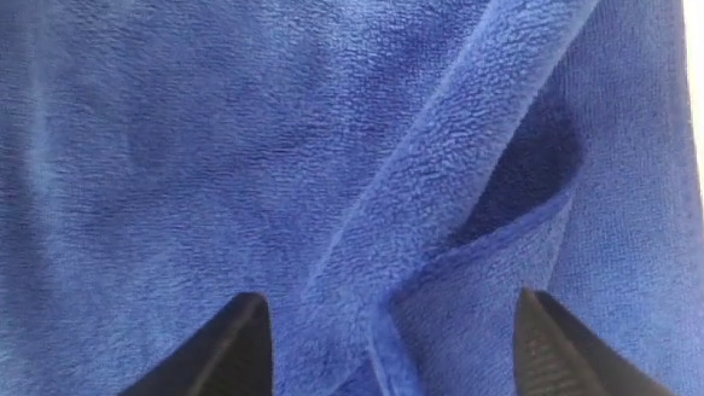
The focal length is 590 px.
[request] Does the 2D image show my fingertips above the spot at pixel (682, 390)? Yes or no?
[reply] Yes
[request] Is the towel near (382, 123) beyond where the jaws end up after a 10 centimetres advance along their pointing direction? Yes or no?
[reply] No
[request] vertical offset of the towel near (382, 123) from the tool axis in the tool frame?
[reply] 3.0 centimetres up
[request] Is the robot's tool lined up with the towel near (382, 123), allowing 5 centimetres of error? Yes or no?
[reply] Yes
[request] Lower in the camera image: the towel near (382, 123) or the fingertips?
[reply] The fingertips
